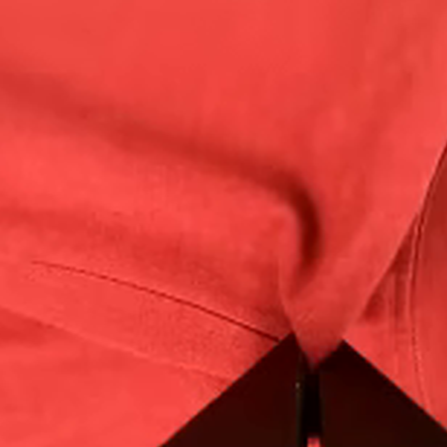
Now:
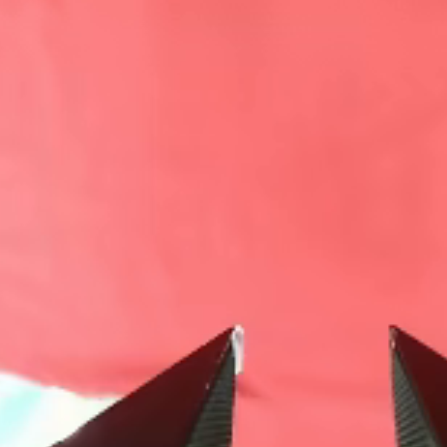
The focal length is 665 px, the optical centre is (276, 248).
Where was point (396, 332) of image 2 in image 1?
on the gripper
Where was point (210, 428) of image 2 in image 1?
on the gripper
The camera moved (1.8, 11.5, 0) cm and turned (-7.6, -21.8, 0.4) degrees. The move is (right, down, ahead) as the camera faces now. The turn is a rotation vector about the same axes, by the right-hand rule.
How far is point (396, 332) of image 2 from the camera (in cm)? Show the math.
In image 1: it moves with the camera, so can't triangulate
Depth ~ 16.5 cm
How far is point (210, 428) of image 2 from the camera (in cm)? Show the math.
In image 1: it moves with the camera, so can't triangulate
Depth ~ 13.8 cm
